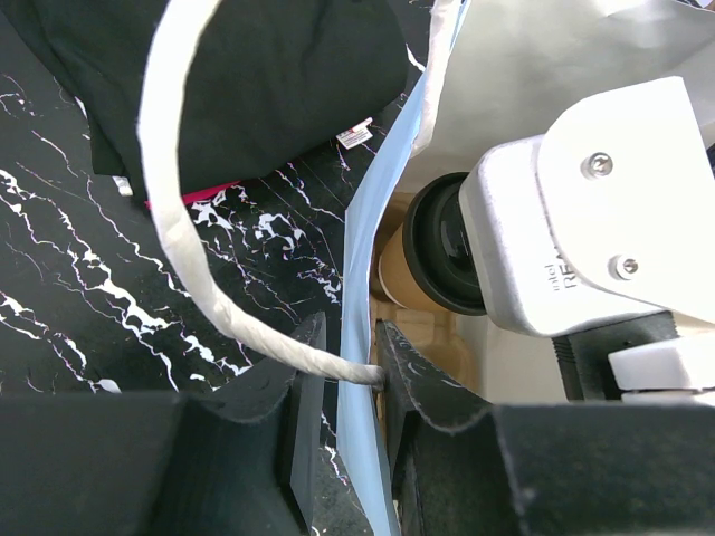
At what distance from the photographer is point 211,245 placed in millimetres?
374

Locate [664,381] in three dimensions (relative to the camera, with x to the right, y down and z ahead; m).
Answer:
(0.054, 0.019, 0.077)

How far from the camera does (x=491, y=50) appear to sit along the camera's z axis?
197mm

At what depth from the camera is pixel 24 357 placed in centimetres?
33.3

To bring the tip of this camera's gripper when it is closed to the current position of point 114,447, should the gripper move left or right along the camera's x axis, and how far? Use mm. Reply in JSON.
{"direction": "left", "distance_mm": 16}

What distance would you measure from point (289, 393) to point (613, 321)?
0.065 meters

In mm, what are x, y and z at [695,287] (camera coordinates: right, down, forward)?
(65, 3, 84)

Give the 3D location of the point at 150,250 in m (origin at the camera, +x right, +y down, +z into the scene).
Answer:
(-0.175, -0.018, 0.364)

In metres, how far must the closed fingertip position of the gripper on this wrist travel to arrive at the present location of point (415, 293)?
0.165

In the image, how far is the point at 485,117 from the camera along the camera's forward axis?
24.8 cm

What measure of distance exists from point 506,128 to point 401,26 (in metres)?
0.259

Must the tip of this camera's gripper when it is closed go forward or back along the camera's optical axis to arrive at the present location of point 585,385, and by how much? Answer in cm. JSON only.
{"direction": "back", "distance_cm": 6.2}

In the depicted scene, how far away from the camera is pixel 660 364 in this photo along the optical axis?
77mm

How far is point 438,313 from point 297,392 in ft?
0.934

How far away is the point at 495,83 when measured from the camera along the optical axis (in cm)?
21.8

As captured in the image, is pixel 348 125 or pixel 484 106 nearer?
pixel 484 106

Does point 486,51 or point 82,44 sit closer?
point 486,51

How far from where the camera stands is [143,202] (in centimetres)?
36.9

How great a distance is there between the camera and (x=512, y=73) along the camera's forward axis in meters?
0.209

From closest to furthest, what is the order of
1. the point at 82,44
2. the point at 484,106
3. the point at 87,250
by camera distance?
the point at 484,106
the point at 82,44
the point at 87,250

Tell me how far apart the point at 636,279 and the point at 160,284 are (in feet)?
1.159

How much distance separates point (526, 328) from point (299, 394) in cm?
4.9

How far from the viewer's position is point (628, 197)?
84 mm

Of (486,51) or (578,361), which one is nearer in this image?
(578,361)

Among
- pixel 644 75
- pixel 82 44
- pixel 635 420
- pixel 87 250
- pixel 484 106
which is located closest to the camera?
pixel 635 420

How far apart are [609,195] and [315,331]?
0.080 metres

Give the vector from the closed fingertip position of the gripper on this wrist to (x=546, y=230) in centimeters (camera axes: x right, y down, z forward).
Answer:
(4.0, -2.8, -6.1)
